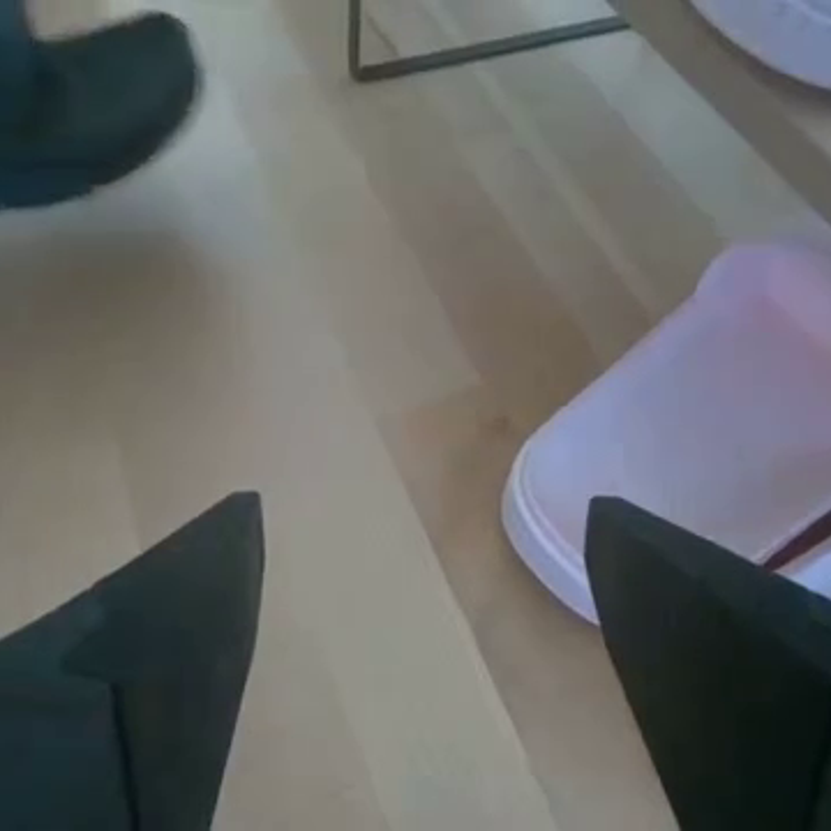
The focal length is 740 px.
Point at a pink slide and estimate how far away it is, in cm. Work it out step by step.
Pixel: (792, 388)
Edges: (635, 348), (805, 527)
Apparent size = sqrt((805 - 635)^2 + (527 - 348)^2) = 247 px
Physical size: about 8.4 cm
Depth = focal length * physical size / apparent size = 740 * 8.4 / 247 = 25.2 cm
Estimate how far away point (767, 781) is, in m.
0.066
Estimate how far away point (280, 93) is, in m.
0.401
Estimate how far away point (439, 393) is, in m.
0.299
